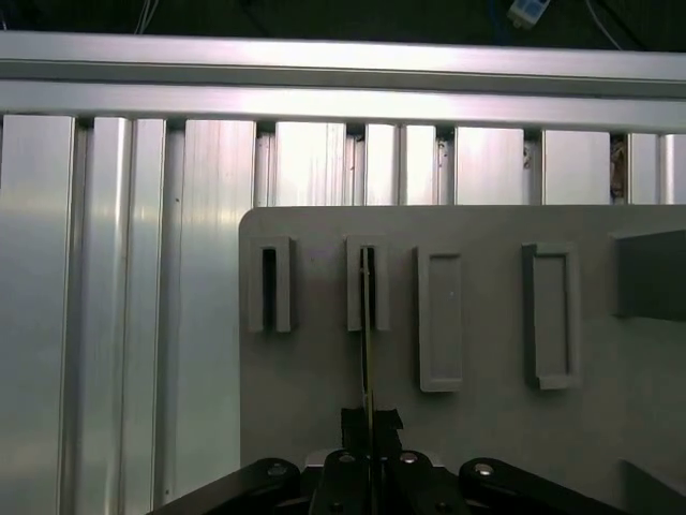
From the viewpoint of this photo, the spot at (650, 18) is 105.6 cm away.
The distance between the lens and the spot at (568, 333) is 16.9 cm.
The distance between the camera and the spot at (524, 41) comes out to 104.3 cm.
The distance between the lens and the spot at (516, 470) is 10.7 cm.
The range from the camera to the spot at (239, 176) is 18.7 cm.
